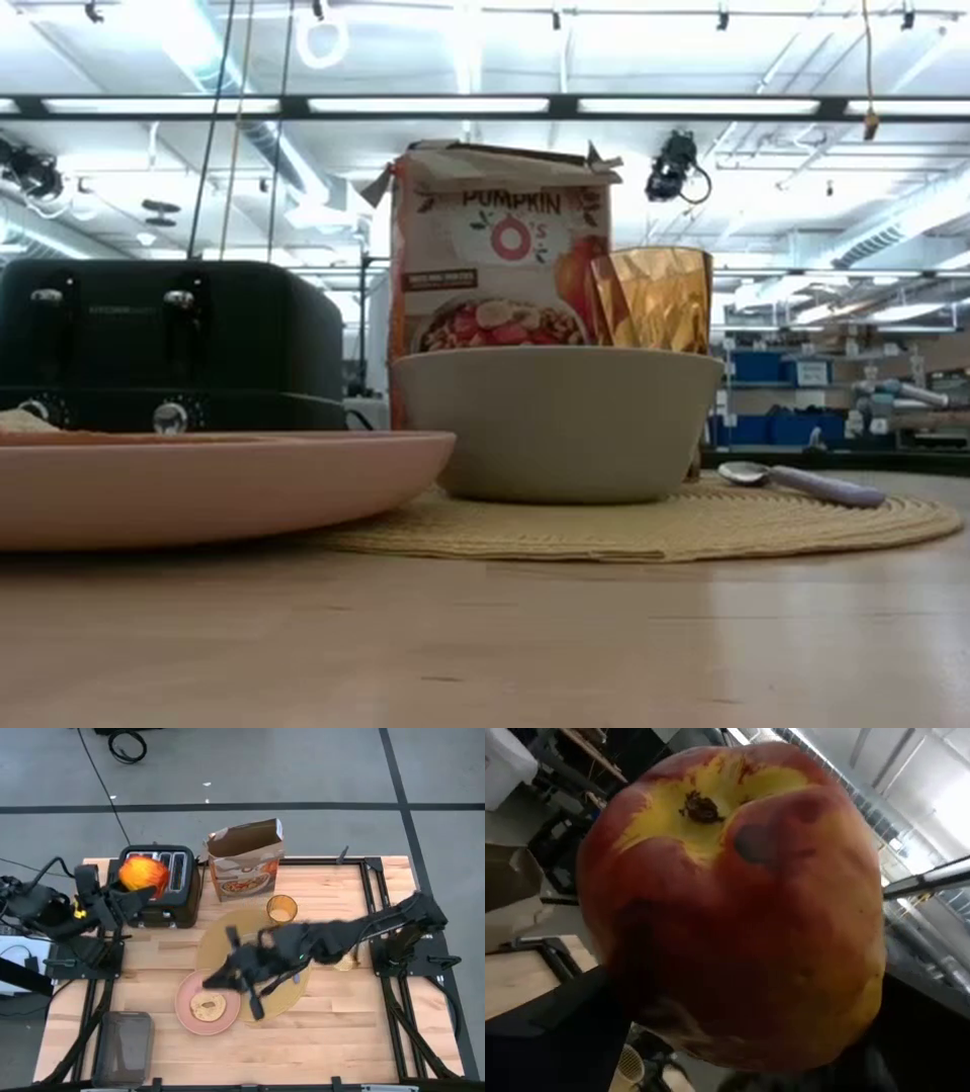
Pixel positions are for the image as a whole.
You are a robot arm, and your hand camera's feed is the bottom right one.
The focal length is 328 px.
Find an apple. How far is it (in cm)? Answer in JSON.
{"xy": [735, 901], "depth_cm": 6.3}
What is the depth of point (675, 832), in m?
0.07
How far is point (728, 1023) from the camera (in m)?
0.07
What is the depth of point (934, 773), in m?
3.09
